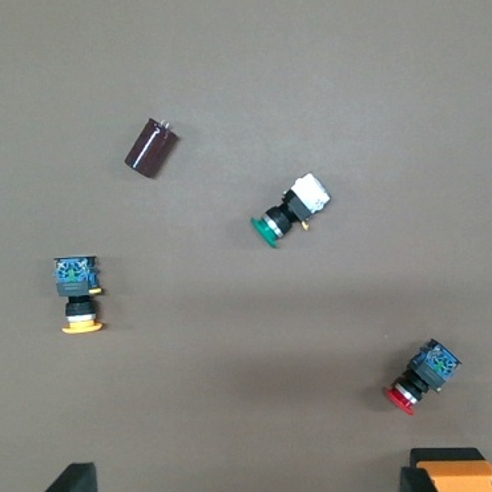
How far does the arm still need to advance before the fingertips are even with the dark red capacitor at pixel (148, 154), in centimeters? Around 35.8 centimeters to go.
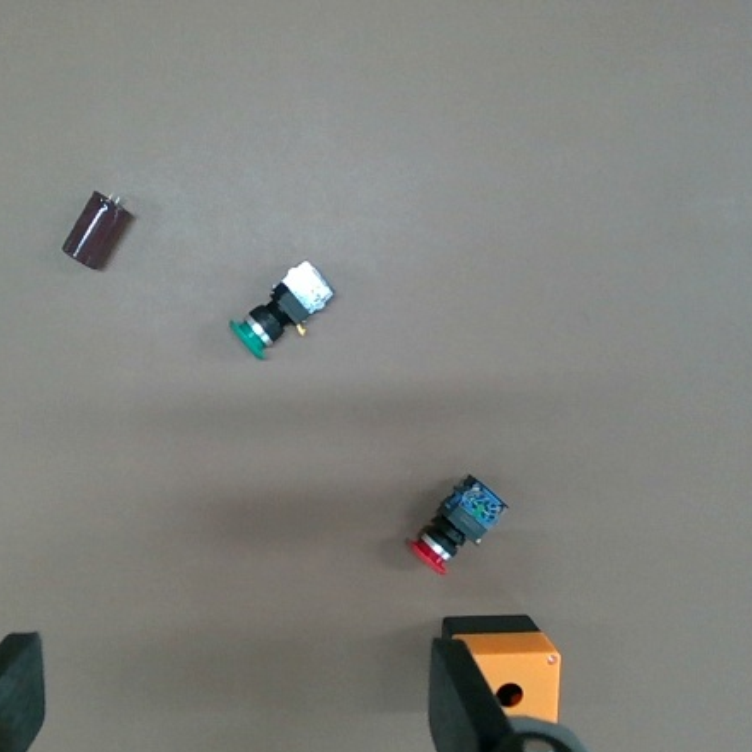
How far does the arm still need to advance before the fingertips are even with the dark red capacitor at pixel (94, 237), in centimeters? Around 34.4 centimeters to go.
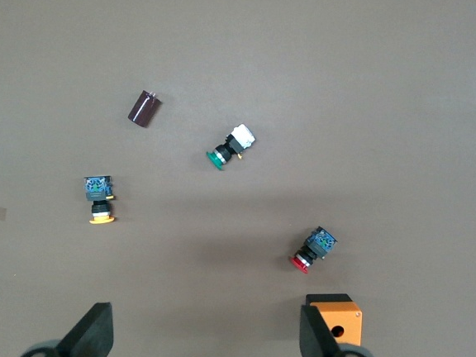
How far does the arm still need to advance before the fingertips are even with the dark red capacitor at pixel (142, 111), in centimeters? Around 35.9 centimeters to go.
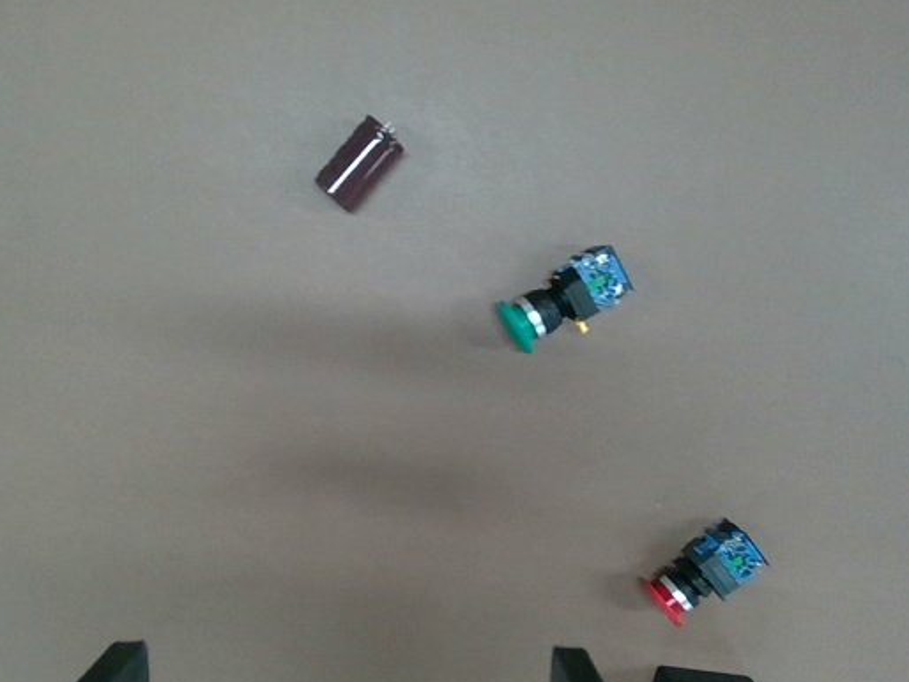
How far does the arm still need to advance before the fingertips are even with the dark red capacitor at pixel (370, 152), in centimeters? Around 26.5 centimeters to go.
